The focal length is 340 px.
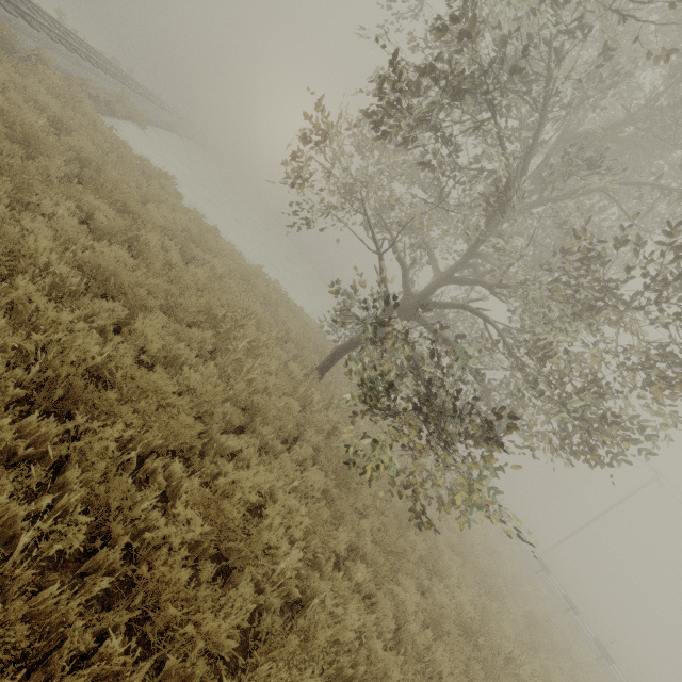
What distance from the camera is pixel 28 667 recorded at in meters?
2.20

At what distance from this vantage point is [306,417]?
7.85m

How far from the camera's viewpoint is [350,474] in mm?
7102

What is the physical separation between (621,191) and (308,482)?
12.7 metres

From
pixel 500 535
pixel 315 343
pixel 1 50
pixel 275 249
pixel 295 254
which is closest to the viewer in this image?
pixel 1 50

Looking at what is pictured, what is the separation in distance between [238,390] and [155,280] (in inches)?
106

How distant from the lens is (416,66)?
199 inches

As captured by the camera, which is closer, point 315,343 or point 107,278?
point 107,278

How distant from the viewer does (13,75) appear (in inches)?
305

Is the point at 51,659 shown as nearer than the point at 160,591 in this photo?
Yes

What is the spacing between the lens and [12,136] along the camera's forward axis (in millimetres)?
6234

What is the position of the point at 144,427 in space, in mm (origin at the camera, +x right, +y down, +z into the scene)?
(-2214, 978, 3840)

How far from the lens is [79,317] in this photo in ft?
14.8

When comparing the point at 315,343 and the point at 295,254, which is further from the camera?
the point at 295,254

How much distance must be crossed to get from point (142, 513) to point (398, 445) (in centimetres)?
1134

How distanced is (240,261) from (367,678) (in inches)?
522

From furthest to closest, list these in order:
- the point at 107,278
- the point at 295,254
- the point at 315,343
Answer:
the point at 295,254 > the point at 315,343 > the point at 107,278

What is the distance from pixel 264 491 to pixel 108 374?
2612mm

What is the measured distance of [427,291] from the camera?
10.1m

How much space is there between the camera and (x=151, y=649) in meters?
2.80

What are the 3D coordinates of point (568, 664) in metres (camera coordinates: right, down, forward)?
(7.80, 11.08, 11.69)

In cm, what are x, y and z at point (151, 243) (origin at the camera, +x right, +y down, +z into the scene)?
(-412, -213, 743)
